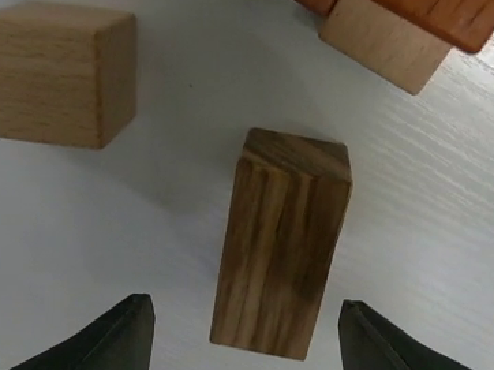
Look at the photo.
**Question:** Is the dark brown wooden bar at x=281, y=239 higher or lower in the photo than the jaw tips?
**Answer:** In the photo, the dark brown wooden bar at x=281, y=239 appears higher than the jaw tips.

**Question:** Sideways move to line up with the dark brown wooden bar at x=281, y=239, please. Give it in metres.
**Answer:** About 0.011 m to the right, I think.

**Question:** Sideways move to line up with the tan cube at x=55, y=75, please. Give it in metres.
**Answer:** About 0.043 m to the left, I think.

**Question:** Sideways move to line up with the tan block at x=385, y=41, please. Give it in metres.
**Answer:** About 0.035 m to the right, I think.

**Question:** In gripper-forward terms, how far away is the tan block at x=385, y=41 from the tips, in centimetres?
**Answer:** 3.7 cm more.

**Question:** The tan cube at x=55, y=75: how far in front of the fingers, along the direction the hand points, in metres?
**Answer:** 0.030 m.

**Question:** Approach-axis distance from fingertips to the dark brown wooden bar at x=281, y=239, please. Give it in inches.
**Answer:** Roughly 0.4 in.

